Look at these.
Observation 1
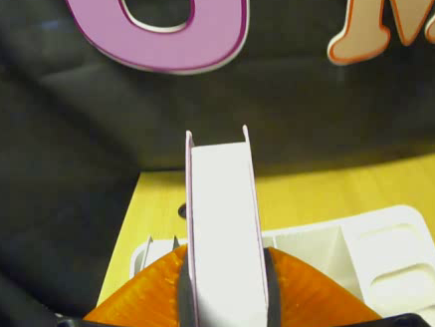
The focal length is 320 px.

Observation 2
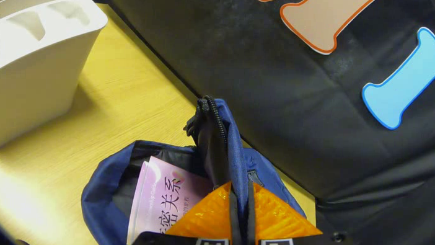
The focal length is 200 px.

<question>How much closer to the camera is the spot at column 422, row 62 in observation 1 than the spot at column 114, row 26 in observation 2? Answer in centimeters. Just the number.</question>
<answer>6.9</answer>
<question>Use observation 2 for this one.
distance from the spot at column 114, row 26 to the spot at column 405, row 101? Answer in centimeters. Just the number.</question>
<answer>90.2</answer>
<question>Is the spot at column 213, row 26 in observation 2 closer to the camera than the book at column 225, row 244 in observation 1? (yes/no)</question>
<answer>No.</answer>
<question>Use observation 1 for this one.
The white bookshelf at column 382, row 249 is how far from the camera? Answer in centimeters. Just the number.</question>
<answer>31.4</answer>
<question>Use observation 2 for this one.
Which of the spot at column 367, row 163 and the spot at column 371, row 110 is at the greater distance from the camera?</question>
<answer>spot at column 367, row 163</answer>
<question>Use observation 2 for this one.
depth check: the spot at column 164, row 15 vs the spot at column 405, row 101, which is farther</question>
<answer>spot at column 164, row 15</answer>
